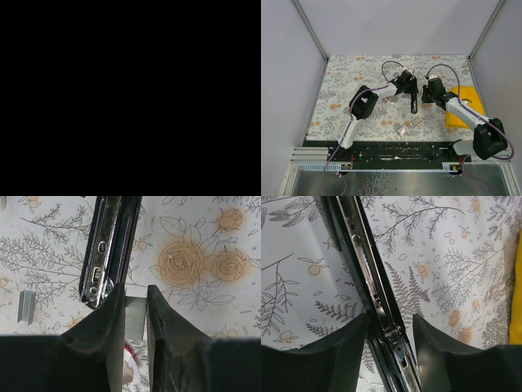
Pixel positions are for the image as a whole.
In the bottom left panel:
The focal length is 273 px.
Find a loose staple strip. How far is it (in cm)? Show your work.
Position in the image: (25, 306)
Edges: (25, 321), (28, 290)
Span in the image = sqrt((28 - 25)^2 + (321 - 290)^2) = 31 px
Physical span: about 3.3 cm
Depth = focal length * physical span / span in the image = 273 * 3.3 / 31 = 29.1 cm
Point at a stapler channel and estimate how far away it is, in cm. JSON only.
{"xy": [111, 238], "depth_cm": 22.2}
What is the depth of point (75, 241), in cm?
25.7
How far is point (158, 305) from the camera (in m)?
0.109
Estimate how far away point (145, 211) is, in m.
0.242
